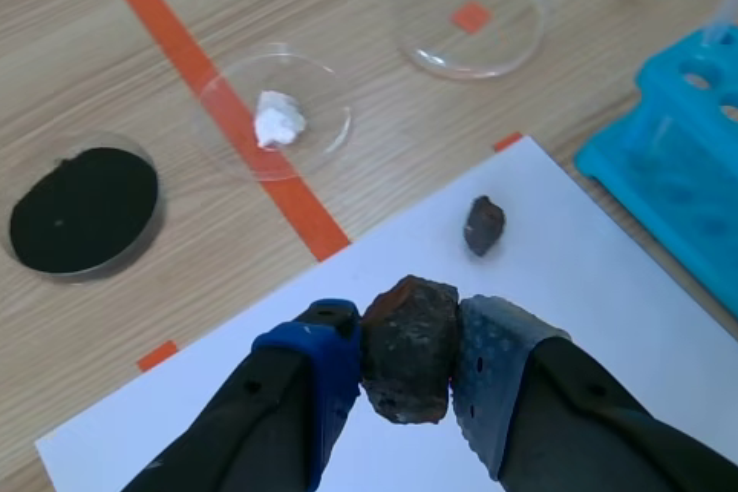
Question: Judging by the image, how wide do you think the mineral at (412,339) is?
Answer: ~22 millimeters.

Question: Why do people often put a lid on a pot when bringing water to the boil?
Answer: A lid traps heat and steam, so the water boils sooner.

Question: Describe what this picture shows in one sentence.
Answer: A gripper holds a dark rock above a white sheet on a wooden surface, with another dark rock, clear dishes, one with black powder and one with a white lump, and a blue rack nearby.

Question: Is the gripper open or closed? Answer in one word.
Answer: Closed

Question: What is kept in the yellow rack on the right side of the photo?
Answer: The rack on the right is blue, not yellow, and a clear tube seems to be in it.

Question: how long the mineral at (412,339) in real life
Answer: ~35 millimeters.

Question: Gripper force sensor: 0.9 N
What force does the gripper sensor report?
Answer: 0.9 N

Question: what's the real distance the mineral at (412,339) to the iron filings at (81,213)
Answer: ~254 millimeters.

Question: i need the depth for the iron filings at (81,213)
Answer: ~322 millimeters.

